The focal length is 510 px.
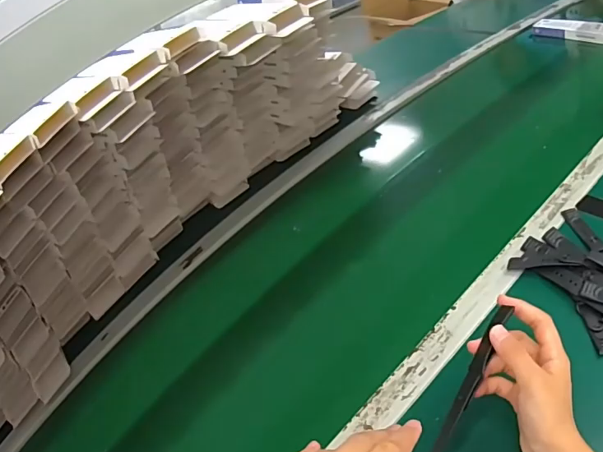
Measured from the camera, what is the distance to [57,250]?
0.70 metres

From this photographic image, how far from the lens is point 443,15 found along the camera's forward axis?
5.688ft

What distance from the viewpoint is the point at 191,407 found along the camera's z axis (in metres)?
0.61

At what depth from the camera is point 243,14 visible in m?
0.82

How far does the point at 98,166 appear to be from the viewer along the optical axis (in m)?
0.73

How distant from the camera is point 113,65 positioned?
0.75 meters

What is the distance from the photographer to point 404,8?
115.41 inches

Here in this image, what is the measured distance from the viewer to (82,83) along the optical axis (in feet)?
2.49

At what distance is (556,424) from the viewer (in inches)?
12.45
